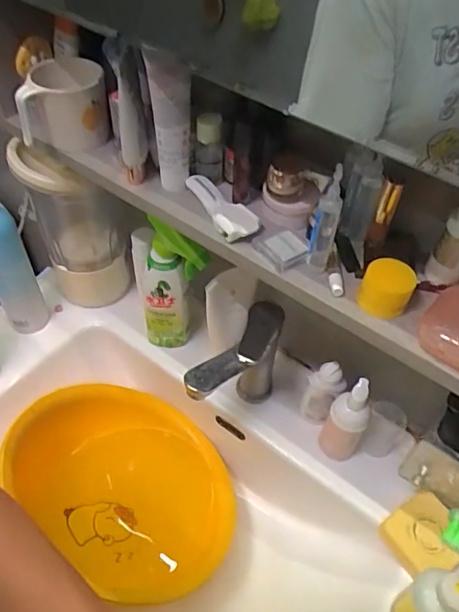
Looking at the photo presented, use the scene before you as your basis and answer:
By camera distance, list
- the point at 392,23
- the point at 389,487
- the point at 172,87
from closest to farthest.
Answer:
1. the point at 172,87
2. the point at 392,23
3. the point at 389,487

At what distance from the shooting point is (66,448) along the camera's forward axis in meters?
0.735

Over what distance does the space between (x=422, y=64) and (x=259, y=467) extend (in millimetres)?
599

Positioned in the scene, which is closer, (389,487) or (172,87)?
(172,87)

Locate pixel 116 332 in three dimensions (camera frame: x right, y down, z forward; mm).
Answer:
(-177, 41, 776)

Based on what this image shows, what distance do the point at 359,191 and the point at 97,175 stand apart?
0.886ft

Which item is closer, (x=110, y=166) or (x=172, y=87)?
(x=172, y=87)

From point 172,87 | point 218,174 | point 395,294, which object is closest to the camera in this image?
point 395,294

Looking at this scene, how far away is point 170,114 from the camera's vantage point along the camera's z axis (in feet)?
1.484

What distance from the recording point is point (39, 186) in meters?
0.606

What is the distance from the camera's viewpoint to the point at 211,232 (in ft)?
1.544

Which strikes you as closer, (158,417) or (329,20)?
(329,20)

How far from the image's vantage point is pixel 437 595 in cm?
44.4

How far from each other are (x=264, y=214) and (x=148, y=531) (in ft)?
1.634

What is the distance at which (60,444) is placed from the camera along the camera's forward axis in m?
0.734

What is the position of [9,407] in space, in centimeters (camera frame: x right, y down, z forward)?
(-34.0, 15.8, 76.2)

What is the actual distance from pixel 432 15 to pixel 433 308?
1.279ft

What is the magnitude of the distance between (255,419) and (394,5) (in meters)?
0.539

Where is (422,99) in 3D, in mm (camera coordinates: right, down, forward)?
(245, -263, 638)

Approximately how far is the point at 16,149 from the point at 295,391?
493 millimetres

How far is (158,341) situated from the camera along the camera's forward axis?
2.454 ft

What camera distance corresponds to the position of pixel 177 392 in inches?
31.10

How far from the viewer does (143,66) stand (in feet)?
1.305
